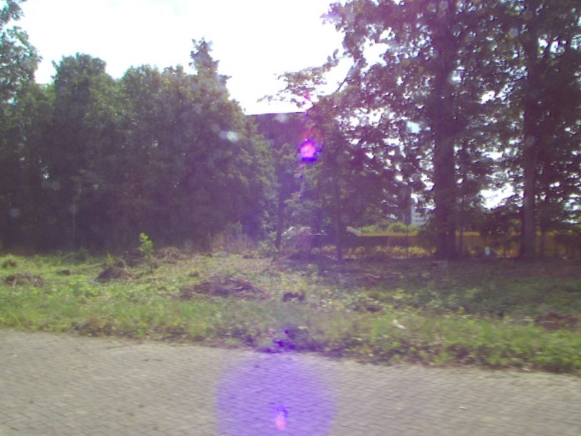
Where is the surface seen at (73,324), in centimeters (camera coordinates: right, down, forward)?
(-379, 179, 1121)

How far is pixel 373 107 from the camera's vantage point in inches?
1946

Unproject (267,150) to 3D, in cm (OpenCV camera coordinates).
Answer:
(-274, -779, 7783)

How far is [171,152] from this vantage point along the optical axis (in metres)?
51.8

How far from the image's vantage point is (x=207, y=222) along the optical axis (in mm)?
57224

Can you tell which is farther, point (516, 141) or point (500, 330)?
point (516, 141)

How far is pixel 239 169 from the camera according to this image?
2425 inches

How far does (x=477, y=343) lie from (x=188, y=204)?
46884 mm

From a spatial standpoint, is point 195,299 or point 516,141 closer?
point 195,299

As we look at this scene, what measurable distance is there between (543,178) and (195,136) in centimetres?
2980

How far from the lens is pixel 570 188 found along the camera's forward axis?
34050 mm

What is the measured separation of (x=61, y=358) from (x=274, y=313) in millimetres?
3753

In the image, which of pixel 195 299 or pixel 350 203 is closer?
pixel 195 299

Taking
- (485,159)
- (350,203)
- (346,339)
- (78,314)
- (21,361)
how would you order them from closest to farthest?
1. (21,361)
2. (346,339)
3. (78,314)
4. (485,159)
5. (350,203)

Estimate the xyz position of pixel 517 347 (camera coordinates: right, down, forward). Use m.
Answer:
(2.86, 1.57, 8.08)

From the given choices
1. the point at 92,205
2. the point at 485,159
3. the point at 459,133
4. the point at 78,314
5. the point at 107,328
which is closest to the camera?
the point at 107,328

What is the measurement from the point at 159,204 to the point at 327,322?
1935 inches

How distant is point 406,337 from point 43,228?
2197 inches

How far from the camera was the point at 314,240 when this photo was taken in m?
41.8

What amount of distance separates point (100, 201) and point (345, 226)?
26.0 meters

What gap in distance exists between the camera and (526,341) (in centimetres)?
820

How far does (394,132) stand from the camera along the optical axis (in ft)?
153

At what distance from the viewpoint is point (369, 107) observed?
4837 cm
